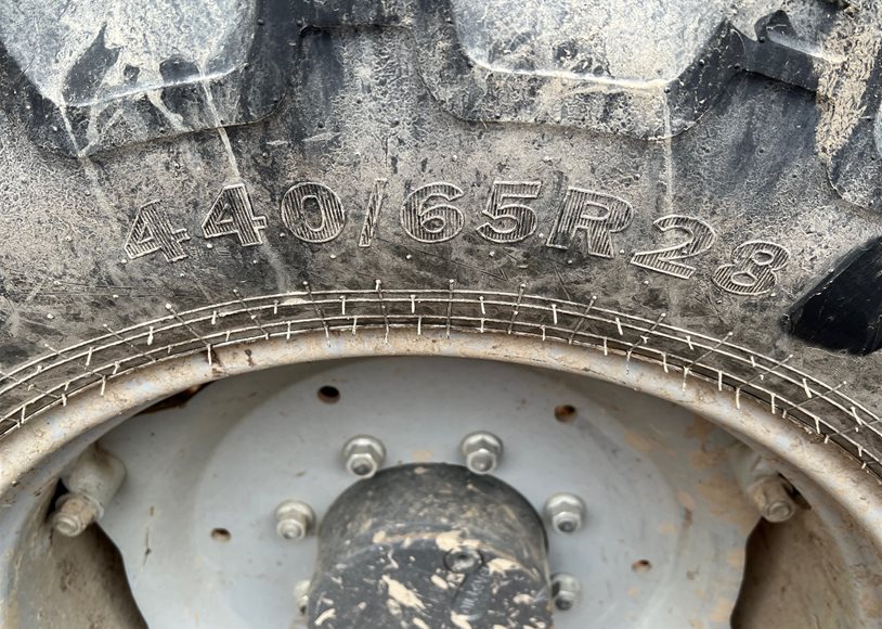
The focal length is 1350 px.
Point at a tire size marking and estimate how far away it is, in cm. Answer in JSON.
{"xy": [449, 221], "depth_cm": 96.6}
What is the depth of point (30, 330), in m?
1.01
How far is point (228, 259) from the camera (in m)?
0.98
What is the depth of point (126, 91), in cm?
92.7
